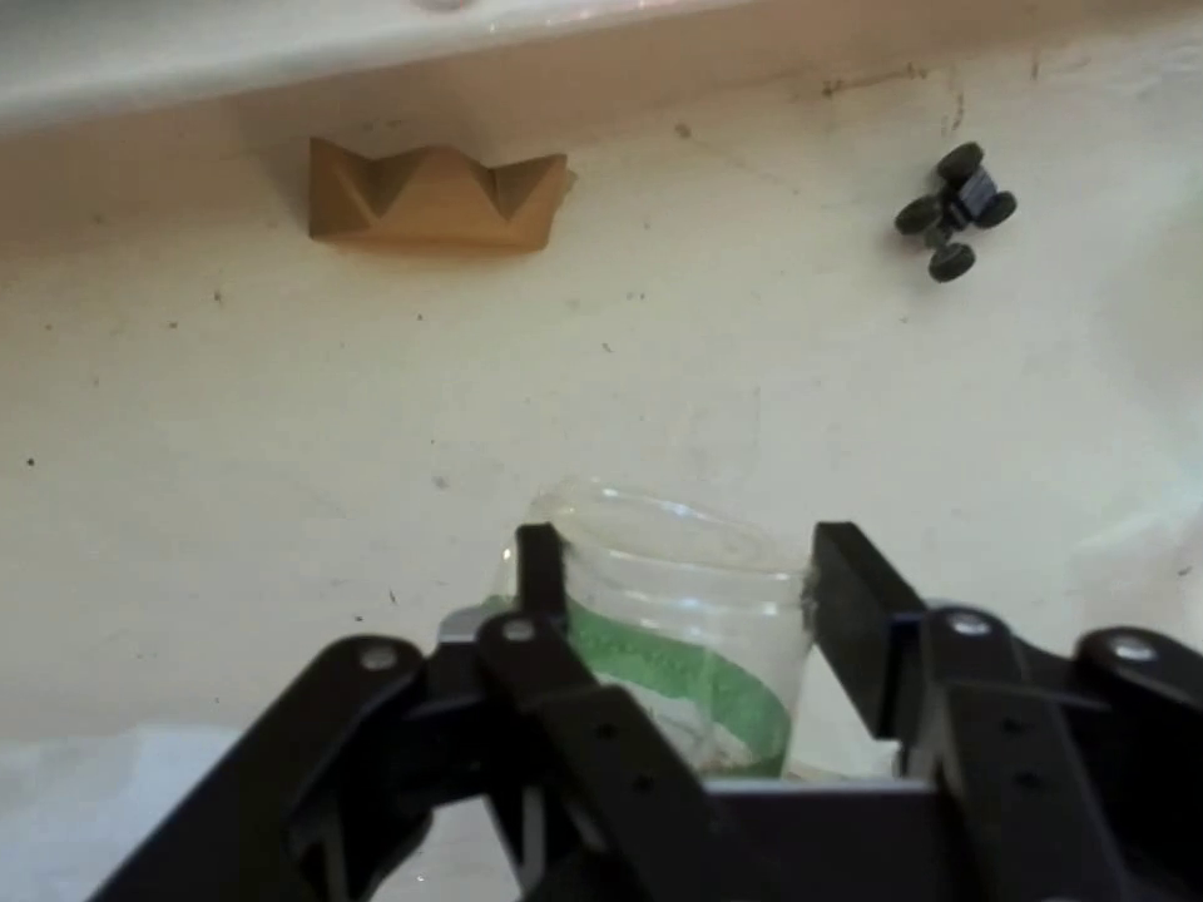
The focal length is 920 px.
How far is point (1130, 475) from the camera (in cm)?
31.9
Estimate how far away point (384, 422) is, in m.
0.253
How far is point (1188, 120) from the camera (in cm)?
31.6
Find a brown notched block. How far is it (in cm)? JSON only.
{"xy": [416, 202], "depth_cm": 23.2}
